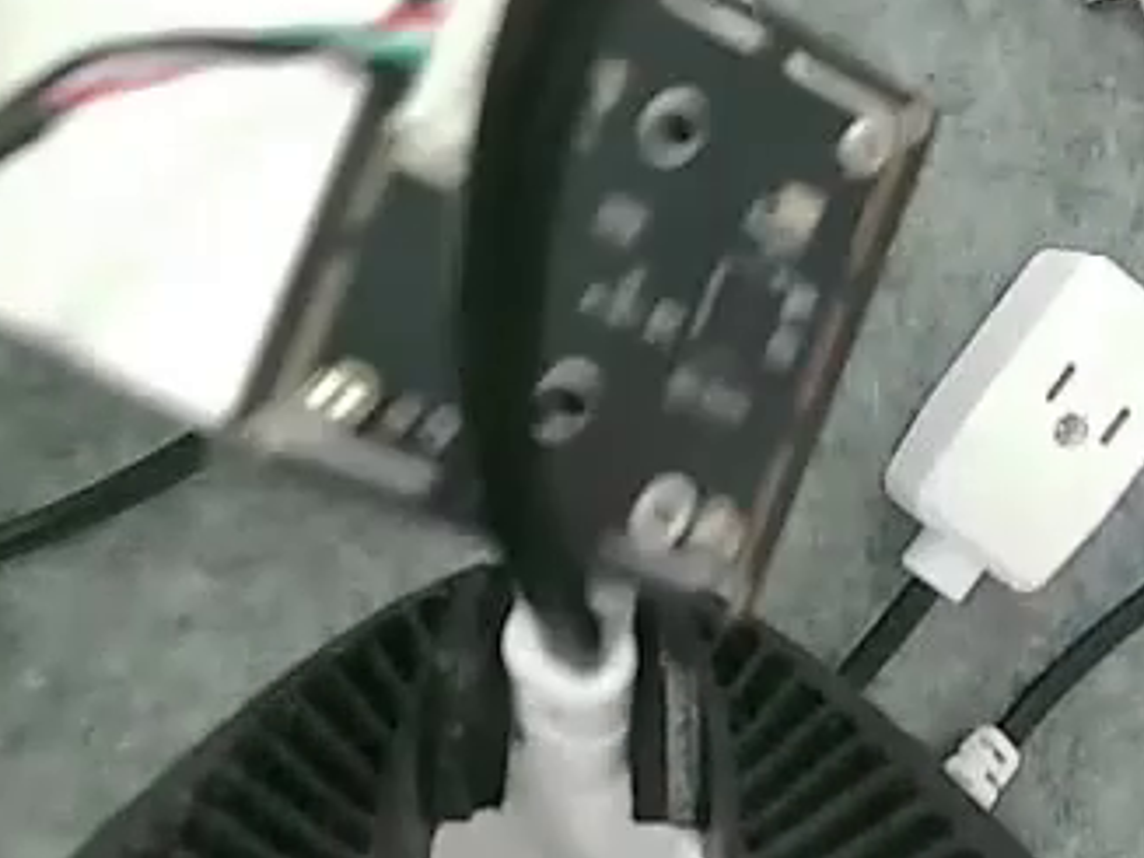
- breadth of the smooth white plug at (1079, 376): 33 mm
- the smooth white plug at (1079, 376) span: 57 mm
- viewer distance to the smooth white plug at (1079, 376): 249 mm
